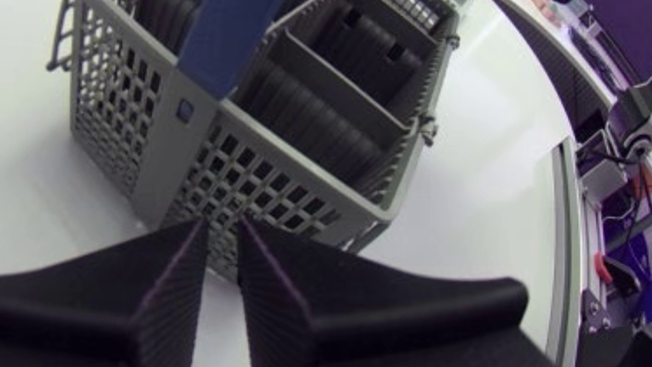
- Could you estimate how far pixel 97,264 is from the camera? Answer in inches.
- Roughly 2.2 inches
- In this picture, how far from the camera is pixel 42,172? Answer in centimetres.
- Roughly 17.7 centimetres
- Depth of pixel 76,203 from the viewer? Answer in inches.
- Roughly 7.1 inches
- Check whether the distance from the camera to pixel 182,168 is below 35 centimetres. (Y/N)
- Y
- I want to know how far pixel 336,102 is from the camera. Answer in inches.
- Roughly 7.0 inches
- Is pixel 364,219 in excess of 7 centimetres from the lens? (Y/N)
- Y
